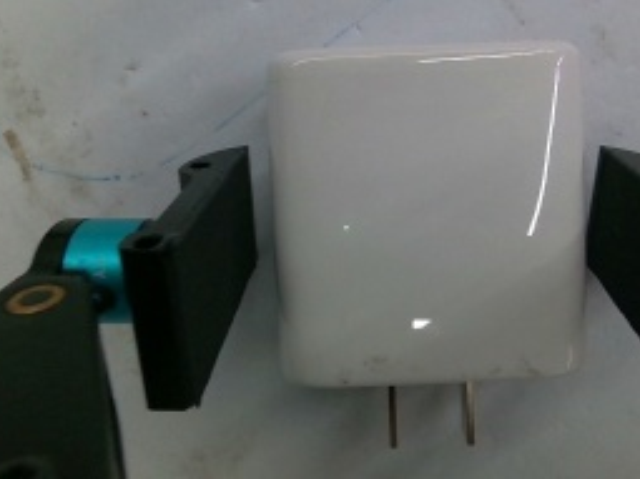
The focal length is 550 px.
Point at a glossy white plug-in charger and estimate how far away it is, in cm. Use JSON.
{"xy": [427, 134], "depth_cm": 7.7}
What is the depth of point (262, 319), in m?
0.106
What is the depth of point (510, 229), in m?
0.077
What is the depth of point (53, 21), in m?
0.103
